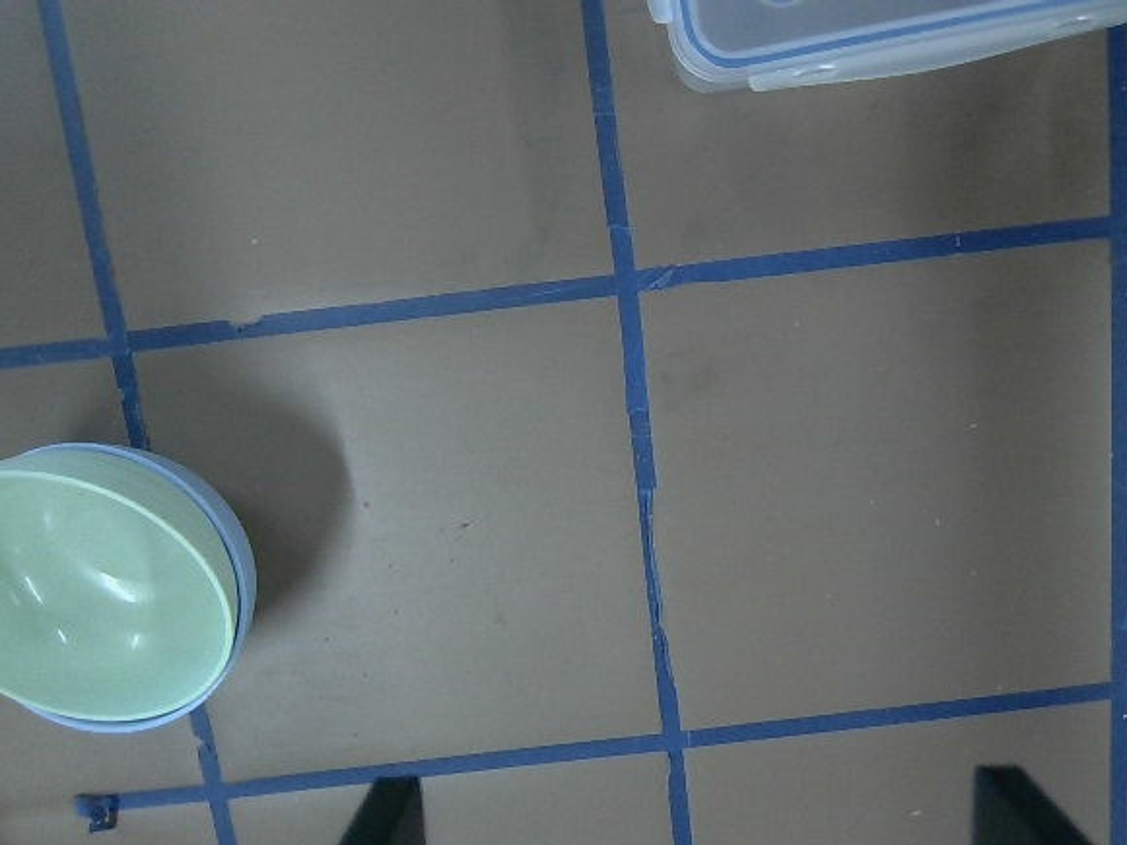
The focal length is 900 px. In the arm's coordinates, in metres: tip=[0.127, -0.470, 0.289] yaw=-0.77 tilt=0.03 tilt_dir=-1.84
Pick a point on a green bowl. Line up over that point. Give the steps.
Green bowl: pixel (119, 583)
Spot straight below the gripper: (643, 503)
Offset right in the picture ≈ -0.253 m
Offset up in the picture ≈ -0.028 m
Picture right, in the arm's axes = (cos(yaw), sin(yaw)) = (cos(-0.77), sin(-0.77)) = (0.718, -0.696)
Picture up, in the arm's axes = (-sin(yaw), cos(yaw)) = (0.696, 0.718)
Move = offset right × picture right + offset up × picture up = -0.253 × (0.718, -0.696) + (-0.028) × (0.696, 0.718) = (-0.201, 0.156) m
New position = tip + move = (0.127, -0.470) + (-0.201, 0.156) = (-0.074, -0.314) m
Length of the move = √((-0.201)² + 0.156²) = 0.254 m
Already lined up (within 0.02 m)? 0.254 ≥ 0.02, so no
